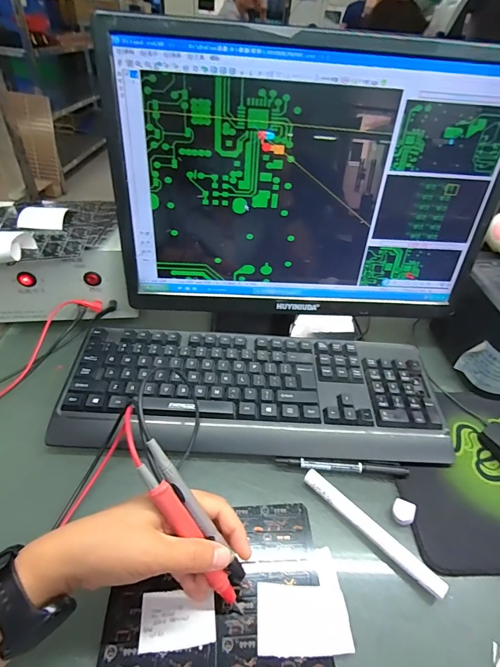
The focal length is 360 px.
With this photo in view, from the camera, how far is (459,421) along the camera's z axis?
454mm

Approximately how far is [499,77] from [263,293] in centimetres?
32.3

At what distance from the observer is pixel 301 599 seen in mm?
298

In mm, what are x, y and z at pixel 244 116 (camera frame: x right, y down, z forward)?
(-6, -220, 366)

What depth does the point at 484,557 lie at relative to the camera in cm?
33.6

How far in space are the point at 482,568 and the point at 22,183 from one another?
2.408ft

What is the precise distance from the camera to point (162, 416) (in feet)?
1.265

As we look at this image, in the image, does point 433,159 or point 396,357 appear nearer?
point 433,159

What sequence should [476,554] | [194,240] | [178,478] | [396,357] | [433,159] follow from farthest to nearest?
1. [194,240]
2. [396,357]
3. [433,159]
4. [476,554]
5. [178,478]

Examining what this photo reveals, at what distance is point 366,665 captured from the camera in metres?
0.273

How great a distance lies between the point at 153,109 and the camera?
0.360 meters

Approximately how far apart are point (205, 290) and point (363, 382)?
0.754 feet

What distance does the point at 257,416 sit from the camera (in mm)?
401

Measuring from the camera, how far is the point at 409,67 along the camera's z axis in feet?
1.150

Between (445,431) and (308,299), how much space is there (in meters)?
0.223

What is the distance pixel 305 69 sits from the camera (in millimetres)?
345

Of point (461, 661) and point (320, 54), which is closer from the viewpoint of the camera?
point (461, 661)

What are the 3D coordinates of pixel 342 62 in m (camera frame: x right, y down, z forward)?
(0.089, -0.261, 0.348)

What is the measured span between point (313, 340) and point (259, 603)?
0.956 feet

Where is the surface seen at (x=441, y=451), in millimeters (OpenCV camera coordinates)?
(212, 131, 401)

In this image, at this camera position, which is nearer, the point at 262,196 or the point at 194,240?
the point at 262,196

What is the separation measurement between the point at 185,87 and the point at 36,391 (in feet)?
1.306

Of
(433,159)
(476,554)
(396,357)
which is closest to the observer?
(476,554)
